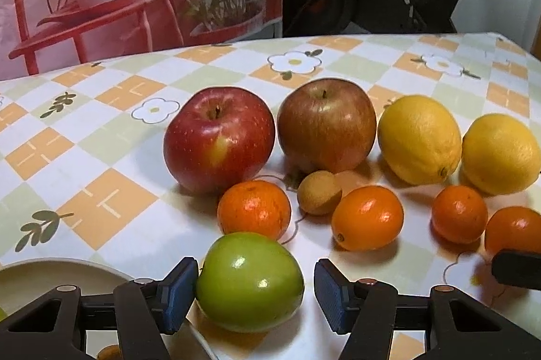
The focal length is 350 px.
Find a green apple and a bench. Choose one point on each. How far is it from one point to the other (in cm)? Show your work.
Green apple: pixel (250, 283), depth ≈ 13.1 cm
Bench: pixel (26, 157), depth ≈ 26.5 cm
Offset across the image ≈ 21.0 cm
Depth offset = 26.5 − 13.1 = 13.4 cm
Total distance = √(offset across the image² + depth offset²) = √(21.0² + 13.4²) = 24.9 cm
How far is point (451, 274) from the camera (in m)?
0.17
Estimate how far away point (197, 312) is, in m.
0.17
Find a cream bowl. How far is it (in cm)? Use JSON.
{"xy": [26, 274], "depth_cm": 15.6}
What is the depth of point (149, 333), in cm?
7.3
